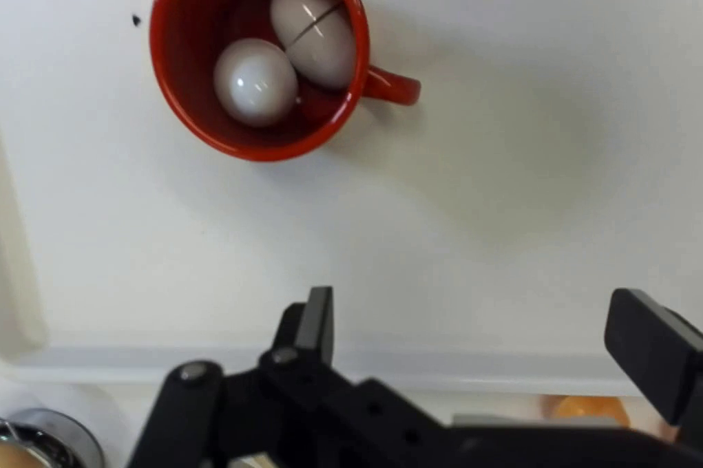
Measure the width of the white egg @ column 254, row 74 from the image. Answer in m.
Looks like 0.038 m.
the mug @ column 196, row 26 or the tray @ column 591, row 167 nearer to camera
It looks like the mug is nearer.
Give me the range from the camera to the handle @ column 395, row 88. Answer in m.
Depth: 0.224 m.
